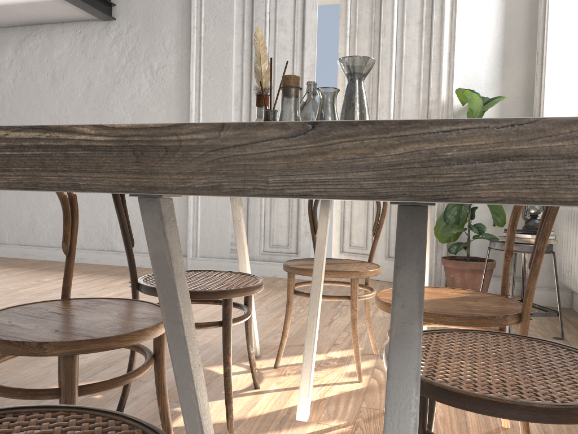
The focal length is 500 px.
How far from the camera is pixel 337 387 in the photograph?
77.8 inches

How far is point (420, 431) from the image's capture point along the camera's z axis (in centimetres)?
87

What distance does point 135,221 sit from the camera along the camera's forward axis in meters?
5.01

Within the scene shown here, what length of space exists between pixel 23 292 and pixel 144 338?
301 centimetres

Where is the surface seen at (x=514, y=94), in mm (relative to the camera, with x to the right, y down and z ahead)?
(1804, -1012, 4005)

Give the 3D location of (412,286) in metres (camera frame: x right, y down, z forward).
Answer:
(0.15, 0.08, 0.60)

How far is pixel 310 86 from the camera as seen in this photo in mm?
1435

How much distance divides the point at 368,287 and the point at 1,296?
264 cm

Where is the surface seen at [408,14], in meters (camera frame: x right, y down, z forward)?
(1.04, -1.79, 4.36)

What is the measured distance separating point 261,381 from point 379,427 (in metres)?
0.55

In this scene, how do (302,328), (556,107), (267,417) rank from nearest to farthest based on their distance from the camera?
(267,417)
(302,328)
(556,107)

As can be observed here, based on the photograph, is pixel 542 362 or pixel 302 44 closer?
pixel 542 362

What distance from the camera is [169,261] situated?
0.77 m

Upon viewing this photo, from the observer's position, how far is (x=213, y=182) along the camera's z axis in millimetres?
202

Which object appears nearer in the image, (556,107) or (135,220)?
(556,107)

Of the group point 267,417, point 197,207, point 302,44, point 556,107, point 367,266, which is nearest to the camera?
point 267,417

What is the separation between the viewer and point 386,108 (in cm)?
448

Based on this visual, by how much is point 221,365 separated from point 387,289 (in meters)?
0.91

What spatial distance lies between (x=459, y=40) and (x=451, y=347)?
367 centimetres

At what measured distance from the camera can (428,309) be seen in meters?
1.38

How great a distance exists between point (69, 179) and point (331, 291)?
152 inches

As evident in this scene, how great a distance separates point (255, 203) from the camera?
4.67m

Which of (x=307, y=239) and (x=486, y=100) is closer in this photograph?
(x=486, y=100)
